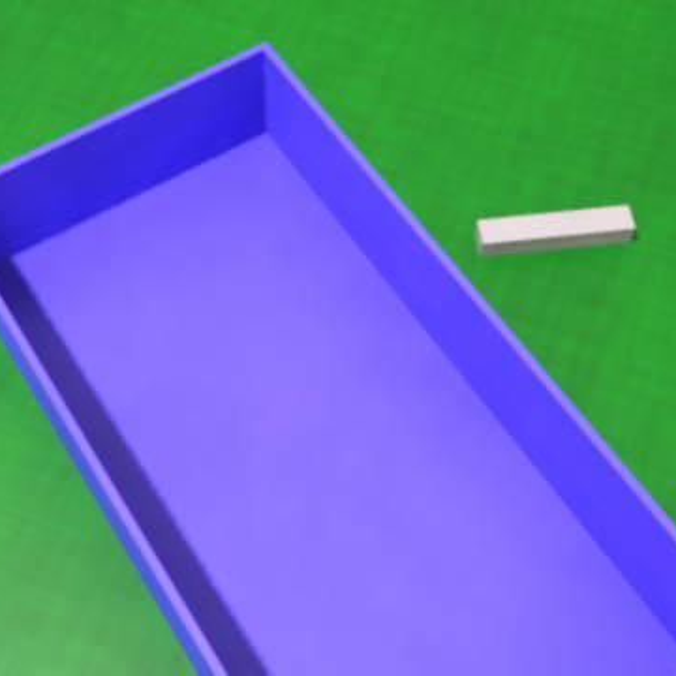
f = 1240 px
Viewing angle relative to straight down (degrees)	31
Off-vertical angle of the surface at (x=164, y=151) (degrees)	0
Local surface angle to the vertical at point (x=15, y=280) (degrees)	90
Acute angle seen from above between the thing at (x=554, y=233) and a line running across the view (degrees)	8
